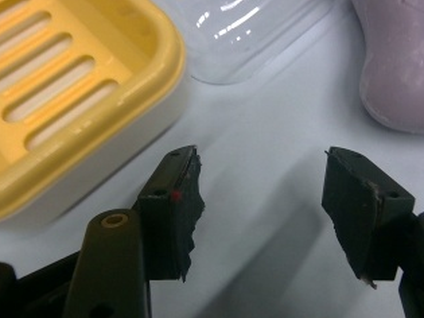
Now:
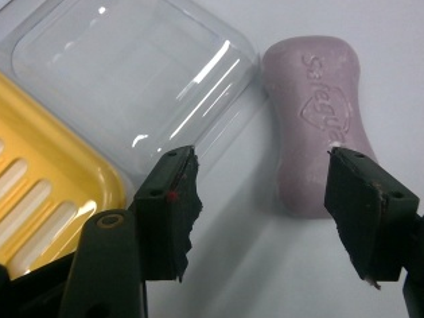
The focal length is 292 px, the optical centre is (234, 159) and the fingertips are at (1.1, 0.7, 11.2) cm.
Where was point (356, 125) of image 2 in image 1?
out of view
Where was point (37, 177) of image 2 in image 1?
[80, 52]
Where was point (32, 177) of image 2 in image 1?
[76, 51]
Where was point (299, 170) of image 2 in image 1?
[400, 56]
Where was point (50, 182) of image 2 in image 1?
[94, 58]
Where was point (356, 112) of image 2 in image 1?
out of view
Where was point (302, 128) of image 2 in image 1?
[405, 12]
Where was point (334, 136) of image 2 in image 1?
out of view
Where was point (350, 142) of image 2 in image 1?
out of view
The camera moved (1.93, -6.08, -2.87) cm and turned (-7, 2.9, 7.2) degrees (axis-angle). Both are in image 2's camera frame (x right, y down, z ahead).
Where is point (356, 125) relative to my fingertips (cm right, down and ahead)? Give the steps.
Same point in image 1: out of view, so can't triangulate
Depth ≈ 13.2 cm
Right of the camera = (x − centre x) × depth ÷ focal length = (356 − 234) × 13.2 ÷ 292 = 5.5 cm
Down from the camera = (y − centre y) × depth ÷ focal length = (125 − 159) × 13.2 ÷ 292 = -1.5 cm
Offset = (right, down, depth) − fingertips = (5.5, -1.5, 13.2) − (1.1, 0.7, 11.2) = (4.4, -2.2, 2.0) cm
Between the fingers? no
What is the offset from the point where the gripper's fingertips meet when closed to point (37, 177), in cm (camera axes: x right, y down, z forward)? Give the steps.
Same point in image 1: (80, 52)
Lens distortion: small
With the camera's turn undone = (80, 52) rotated by (7, -2.9, -7.2) degrees = (36, 29)
Parallax in y = 29 − 177 = -148 px
Pixels from centre = 29 − 159 = -130 px
Depth = (focal length × move down − pixels from centre × move ahead) ÷ parallax = (292 × (-6.08) − (-130) × (-2.87)) ÷ (-148) = (-1775.36 − 373.1) ÷ (-148) = -2148.46 ÷ (-148) = 14.5 cm
Right of the camera = (x − centre x) × depth ÷ focal length = (37 − 234) × 14.5 ÷ 292 = -9.8 cm
Down from the camera = (y − centre y) × depth ÷ focal length = (177 − 159) × 14.5 ÷ 292 = 0.9 cm
Offset = (right, down, depth) − fingertips = (-9.8, 0.9, 14.5) − (1.1, 0.7, 11.2) = (-10.9, 0.2, 3.3) cm
Between the fingers? no
